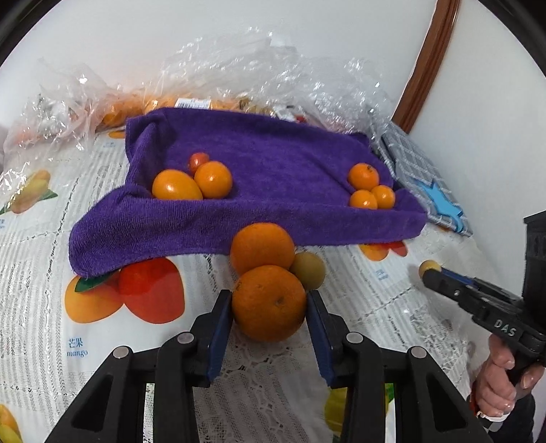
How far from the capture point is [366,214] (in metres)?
0.187

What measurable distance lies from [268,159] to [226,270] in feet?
0.555

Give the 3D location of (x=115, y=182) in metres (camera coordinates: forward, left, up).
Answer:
(0.173, 0.151, 0.041)

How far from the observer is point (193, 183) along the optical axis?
0.523ft

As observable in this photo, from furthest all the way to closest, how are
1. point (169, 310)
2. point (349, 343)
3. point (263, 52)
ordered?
point (263, 52) > point (169, 310) > point (349, 343)

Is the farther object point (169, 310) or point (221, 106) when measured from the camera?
point (221, 106)

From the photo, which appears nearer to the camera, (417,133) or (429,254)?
(429,254)

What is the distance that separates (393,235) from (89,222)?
0.276m

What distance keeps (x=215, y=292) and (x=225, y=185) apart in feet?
0.284

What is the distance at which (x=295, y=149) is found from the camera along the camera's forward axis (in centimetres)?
31.8

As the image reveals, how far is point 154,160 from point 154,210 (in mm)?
90

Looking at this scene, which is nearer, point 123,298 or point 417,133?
point 123,298

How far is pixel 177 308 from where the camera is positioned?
0.375ft

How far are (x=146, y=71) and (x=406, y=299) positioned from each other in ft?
1.654

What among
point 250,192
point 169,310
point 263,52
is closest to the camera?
point 169,310

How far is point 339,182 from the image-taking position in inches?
10.96

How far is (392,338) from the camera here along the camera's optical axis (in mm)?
140

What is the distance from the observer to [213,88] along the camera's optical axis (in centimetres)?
32.5

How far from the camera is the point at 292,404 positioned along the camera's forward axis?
0.091m

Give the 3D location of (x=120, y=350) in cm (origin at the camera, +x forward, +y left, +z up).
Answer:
(5.8, 5.8, -4.7)

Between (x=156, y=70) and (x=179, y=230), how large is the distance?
1.121 ft

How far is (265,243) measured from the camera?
0.418 feet

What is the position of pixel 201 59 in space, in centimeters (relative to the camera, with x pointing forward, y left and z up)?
(30.2, 12.4, 29.2)
